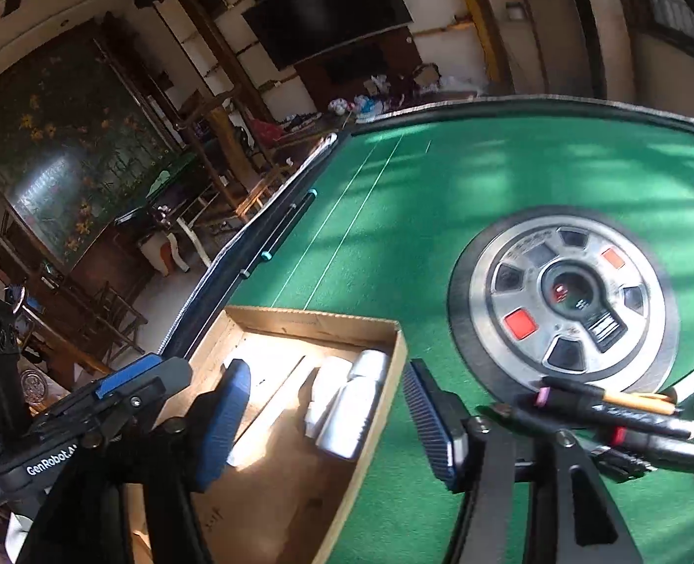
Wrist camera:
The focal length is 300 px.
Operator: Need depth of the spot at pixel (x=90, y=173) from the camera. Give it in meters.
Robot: 1.982 meters
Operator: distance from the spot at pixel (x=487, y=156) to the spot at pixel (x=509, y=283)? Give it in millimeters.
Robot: 234 millimeters
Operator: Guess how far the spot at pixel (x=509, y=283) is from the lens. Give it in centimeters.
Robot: 23.5 centimeters
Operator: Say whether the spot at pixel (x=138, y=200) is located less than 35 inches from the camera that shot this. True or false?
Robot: False
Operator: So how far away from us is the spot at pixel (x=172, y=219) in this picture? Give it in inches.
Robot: 57.8 inches
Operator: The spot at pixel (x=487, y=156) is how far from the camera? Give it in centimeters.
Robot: 37.3 centimeters
